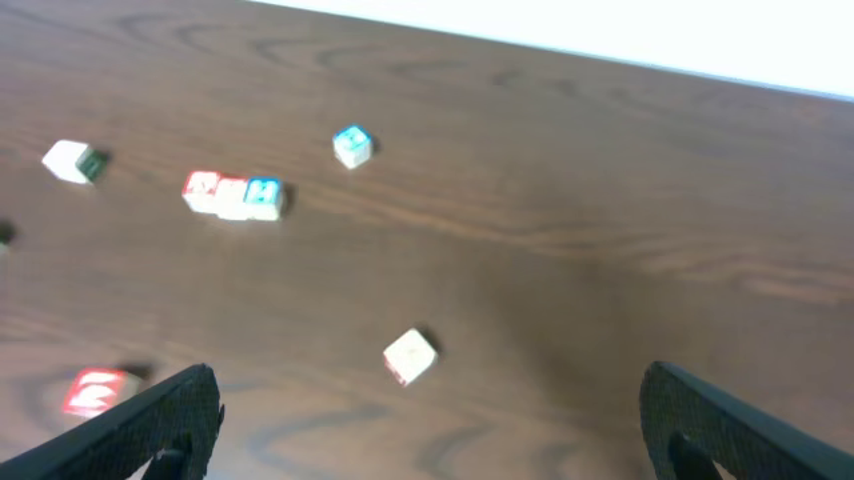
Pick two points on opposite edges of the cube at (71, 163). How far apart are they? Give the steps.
Actual span ≈ 4.4 cm
Opposite edges: (62, 178), (85, 144)
Apparent span = √((85 − 62)² + (178 − 144)²) = 41 px
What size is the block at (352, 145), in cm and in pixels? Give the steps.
Actual span ≈ 4.2 cm
Opposite edges: (338, 132), (366, 159)
Apparent span = √((366 − 338)² + (159 − 132)²) = 39 px
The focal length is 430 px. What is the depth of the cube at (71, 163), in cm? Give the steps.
Distance from the camera = focal length × actual span ÷ apparent span = 430 × 4.4 ÷ 41 = 46.1 cm
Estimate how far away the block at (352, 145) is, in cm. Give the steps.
Distance from the camera = focal length × actual span ÷ apparent span = 430 × 4.2 ÷ 39 = 46.3 cm
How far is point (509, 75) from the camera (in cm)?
59.3
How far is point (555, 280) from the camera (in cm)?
43.4
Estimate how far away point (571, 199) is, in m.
0.489
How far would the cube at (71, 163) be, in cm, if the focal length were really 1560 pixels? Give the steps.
Distance from the camera = focal length × actual span ÷ apparent span = 1560 × 4.4 ÷ 41 = 167.4 cm
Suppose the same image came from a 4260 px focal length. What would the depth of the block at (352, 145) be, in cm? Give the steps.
Distance from the camera = focal length × actual span ÷ apparent span = 4260 × 4.2 ÷ 39 = 458.8 cm
